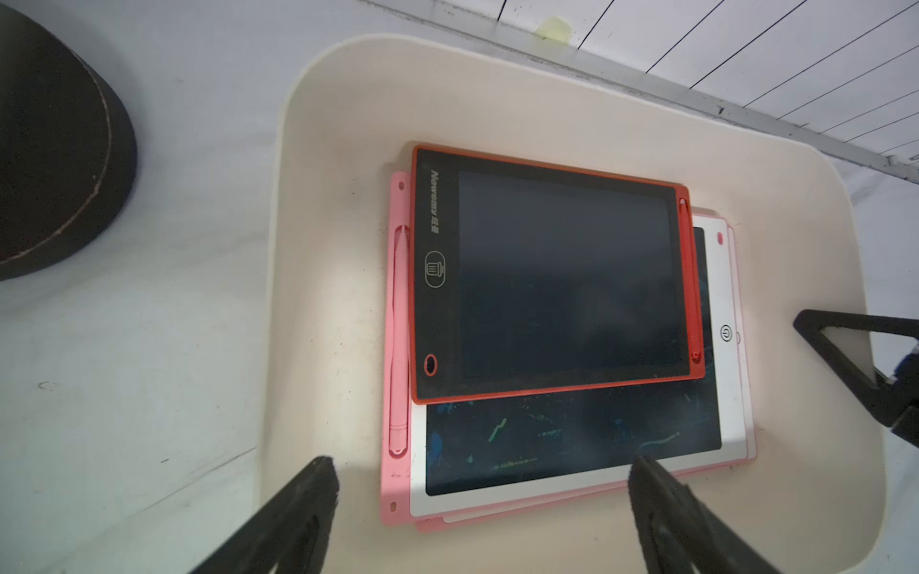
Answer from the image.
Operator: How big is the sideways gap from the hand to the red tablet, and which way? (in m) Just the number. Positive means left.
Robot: -0.05
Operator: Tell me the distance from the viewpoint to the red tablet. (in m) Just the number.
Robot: 0.21
